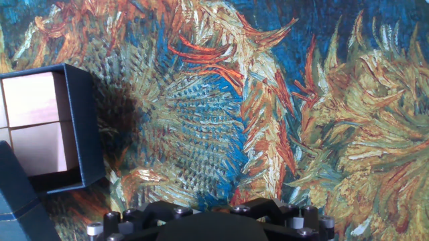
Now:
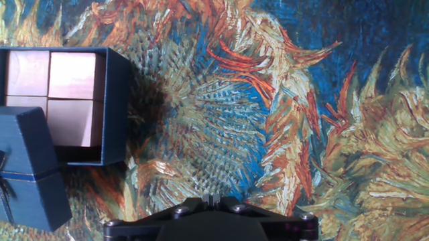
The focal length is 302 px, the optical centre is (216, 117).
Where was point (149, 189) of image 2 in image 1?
[137, 199]
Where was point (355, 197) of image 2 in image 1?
[336, 163]
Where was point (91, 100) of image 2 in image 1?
[58, 121]
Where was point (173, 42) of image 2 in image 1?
[131, 45]
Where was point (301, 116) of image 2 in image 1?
[273, 97]
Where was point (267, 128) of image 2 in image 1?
[243, 115]
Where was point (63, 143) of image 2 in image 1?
[37, 172]
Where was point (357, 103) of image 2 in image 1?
[323, 75]
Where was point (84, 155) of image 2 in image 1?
[63, 180]
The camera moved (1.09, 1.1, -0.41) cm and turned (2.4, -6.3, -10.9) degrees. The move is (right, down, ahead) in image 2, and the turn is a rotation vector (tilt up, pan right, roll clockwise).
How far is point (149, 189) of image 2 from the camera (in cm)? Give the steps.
Same point in image 1: (137, 199)
Lens distortion: small
Corrected for the turn = (137, 199) rotated by (-2.4, 6.3, 10.9) degrees = (156, 197)
Shift in y = 197 - 189 = 8 px, too small to triangulate
Depth ≈ 43.4 cm
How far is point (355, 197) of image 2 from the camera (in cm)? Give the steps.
Same point in image 1: (336, 163)
Lens distortion: small
Corrected for the turn = (336, 163) rotated by (-2.4, 6.3, 10.9) degrees = (364, 205)
Shift in x = 364 - 355 = 9 px, too small to triangulate
Depth ≈ 41.0 cm
